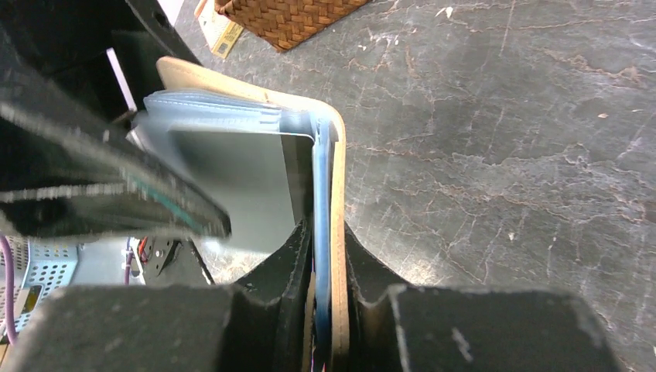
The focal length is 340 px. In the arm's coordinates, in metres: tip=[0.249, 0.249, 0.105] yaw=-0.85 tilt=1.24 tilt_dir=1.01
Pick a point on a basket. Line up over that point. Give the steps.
Basket: at (283, 21)
Where the gripper would land: (419, 239)
Gap right in the image ≈ -0.100 m
Gap up in the image ≈ 0.202 m
Image right, in the arm's axes = (cos(yaw), sin(yaw)) = (cos(-0.85), sin(-0.85)) = (0.660, -0.751)
Image up, in the arm's axes = (-sin(yaw), cos(yaw)) = (0.751, 0.660)
Move = gap right × image right + gap up × image up = -0.100 × (0.660, -0.751) + 0.202 × (0.751, 0.660) = (0.086, 0.208) m
New position = tip + move = (0.249, 0.249) + (0.086, 0.208) = (0.335, 0.457) m
Length of the move = √(0.086² + 0.208²) = 0.225 m
Lined up before the move (within 0.02 m)? 0.225 ≥ 0.02, so no
